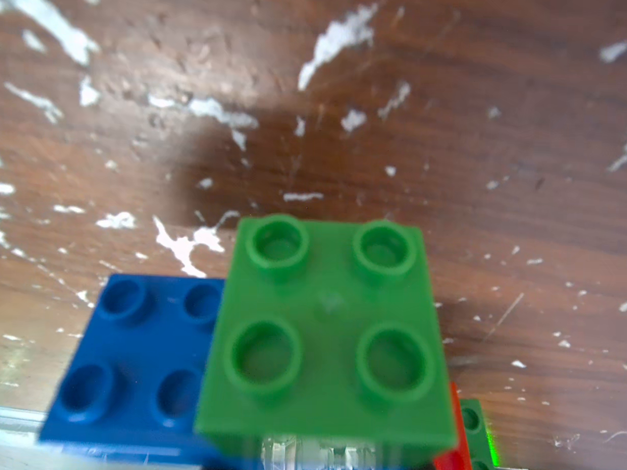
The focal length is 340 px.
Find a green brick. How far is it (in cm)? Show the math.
Position in the image: (328, 362)
Endpoints: (215, 331), (442, 348)
Span in the image = √((442 − 215)² + (348 − 331)²) = 228 px
Physical span ≈ 3.4 cm
Distance = focal length × physical span / span in the image = 340 × 3.4 / 228 = 5.1 cm
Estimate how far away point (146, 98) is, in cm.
7.1
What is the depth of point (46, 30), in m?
0.063
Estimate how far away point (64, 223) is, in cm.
9.9
